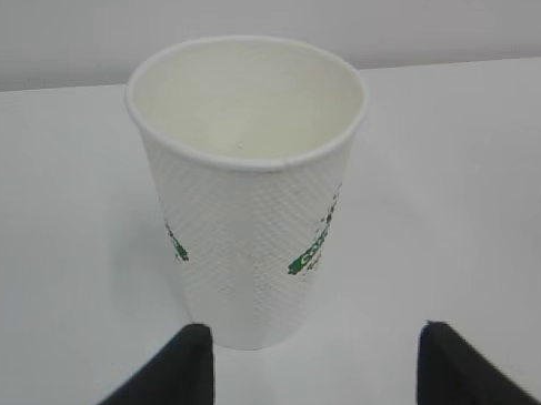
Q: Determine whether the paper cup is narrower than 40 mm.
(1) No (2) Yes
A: 1
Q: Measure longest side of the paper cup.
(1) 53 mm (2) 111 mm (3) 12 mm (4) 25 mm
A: 2
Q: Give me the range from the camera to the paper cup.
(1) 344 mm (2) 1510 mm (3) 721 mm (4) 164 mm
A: 4
